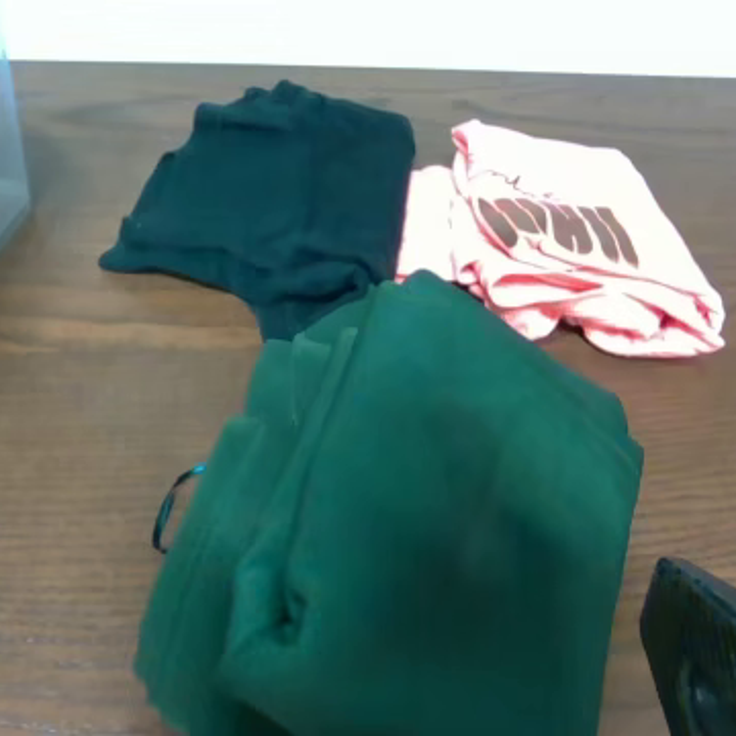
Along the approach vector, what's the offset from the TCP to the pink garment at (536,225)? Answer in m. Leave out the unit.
0.250
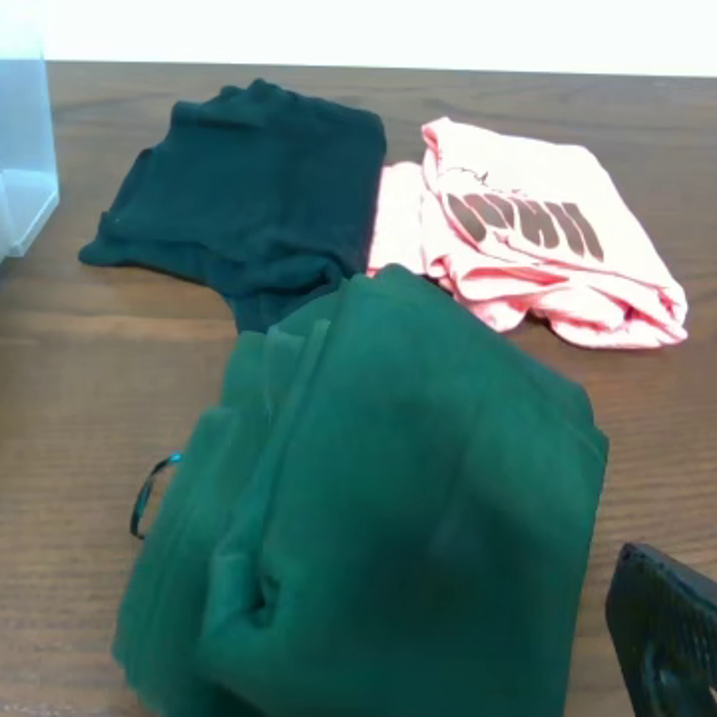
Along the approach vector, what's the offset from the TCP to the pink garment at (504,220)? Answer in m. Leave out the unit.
0.251
